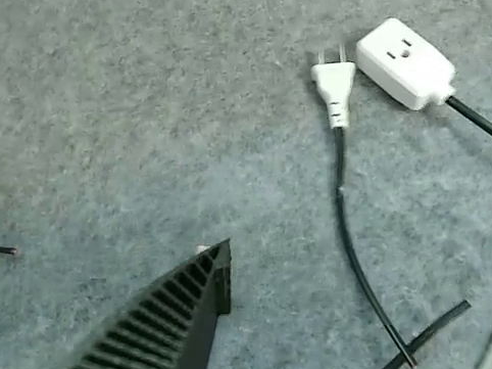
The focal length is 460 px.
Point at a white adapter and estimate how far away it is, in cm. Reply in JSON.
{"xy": [397, 58], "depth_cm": 25.1}
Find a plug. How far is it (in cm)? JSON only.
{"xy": [333, 78], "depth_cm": 26.2}
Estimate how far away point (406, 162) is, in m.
0.25
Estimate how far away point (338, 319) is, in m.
0.23
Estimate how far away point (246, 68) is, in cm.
28.5
